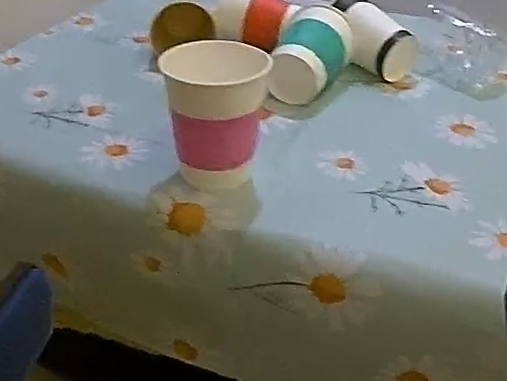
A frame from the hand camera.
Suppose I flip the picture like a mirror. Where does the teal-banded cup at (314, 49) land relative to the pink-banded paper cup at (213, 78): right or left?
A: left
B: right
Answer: A: left
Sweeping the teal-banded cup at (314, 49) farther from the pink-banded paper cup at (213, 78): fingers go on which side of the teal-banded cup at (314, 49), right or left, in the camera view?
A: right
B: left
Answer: B: left
